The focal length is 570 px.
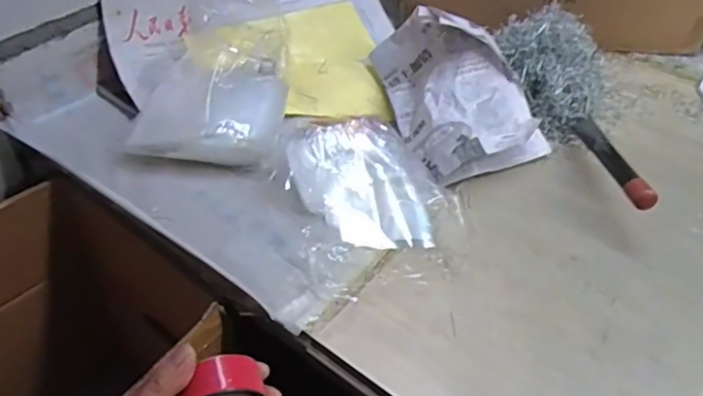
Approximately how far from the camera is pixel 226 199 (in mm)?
689

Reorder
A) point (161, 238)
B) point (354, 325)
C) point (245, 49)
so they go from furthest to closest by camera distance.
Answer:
point (245, 49) > point (161, 238) > point (354, 325)

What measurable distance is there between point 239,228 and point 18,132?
0.338 m

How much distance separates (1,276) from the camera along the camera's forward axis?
736 millimetres

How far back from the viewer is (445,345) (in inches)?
22.92

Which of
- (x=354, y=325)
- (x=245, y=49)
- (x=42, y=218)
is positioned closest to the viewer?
(x=354, y=325)

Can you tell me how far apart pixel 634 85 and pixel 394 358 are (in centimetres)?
70.8

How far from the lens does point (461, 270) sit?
647mm

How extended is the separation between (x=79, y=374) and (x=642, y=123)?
94.5 centimetres

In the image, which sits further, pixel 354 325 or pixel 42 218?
pixel 42 218

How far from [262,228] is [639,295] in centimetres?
42.5

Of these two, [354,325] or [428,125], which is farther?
[428,125]

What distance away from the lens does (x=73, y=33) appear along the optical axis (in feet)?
2.651

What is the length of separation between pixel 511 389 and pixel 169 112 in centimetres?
55.7

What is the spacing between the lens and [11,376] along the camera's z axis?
2.677 ft

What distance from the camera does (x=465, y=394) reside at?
21.54 inches

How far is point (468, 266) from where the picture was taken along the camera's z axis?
0.651 meters

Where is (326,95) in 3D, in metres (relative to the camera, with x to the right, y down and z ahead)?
(-0.038, -0.155, 0.870)

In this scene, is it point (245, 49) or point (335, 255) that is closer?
point (335, 255)

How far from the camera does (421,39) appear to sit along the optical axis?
87.1cm

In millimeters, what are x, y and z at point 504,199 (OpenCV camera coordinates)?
(197, 2, 738)

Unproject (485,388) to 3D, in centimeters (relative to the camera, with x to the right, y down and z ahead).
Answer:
(12.8, 18.3, 55.0)

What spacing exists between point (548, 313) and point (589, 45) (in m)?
0.442
